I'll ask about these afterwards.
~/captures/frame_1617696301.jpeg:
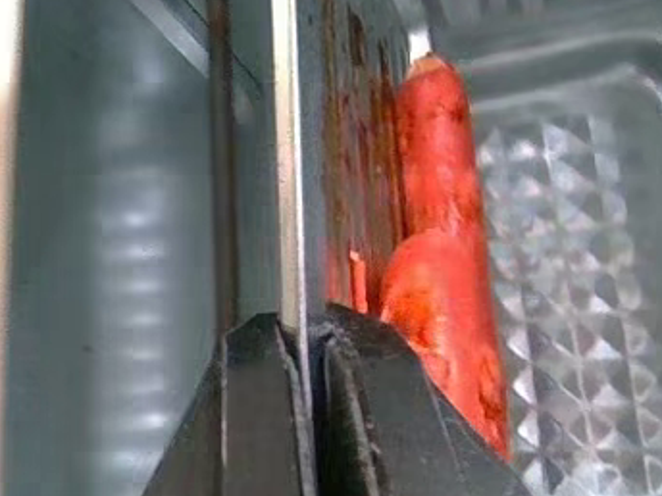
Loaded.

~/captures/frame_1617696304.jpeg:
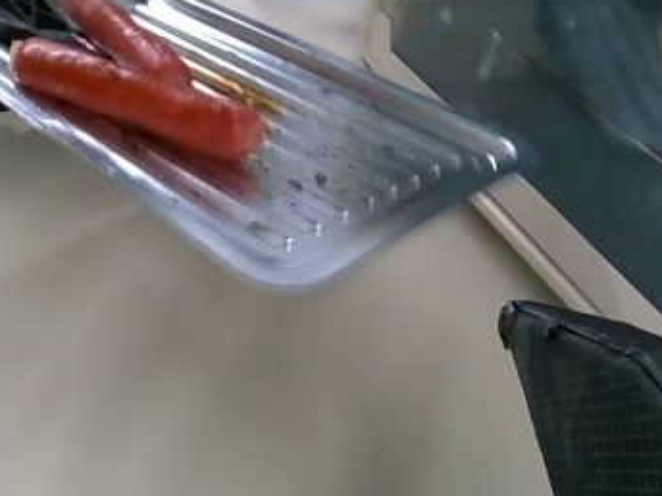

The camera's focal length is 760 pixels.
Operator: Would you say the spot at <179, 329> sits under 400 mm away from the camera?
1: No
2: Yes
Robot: 2
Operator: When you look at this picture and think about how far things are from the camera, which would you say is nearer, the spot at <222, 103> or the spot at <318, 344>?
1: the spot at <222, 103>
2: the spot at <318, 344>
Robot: 1
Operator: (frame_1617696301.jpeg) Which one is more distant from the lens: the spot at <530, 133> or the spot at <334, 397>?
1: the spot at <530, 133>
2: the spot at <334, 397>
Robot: 1
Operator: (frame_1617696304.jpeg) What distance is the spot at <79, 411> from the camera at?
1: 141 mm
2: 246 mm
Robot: 2
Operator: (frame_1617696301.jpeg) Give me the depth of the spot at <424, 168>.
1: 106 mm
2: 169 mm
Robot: 2
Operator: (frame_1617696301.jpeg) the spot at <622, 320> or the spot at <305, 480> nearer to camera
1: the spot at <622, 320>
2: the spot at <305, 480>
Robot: 2
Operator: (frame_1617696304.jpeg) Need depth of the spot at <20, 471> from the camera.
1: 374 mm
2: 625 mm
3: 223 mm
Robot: 3
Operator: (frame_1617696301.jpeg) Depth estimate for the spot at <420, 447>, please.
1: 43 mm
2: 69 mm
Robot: 2
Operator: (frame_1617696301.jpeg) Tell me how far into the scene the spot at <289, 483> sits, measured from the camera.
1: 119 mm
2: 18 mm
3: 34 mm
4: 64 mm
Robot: 4
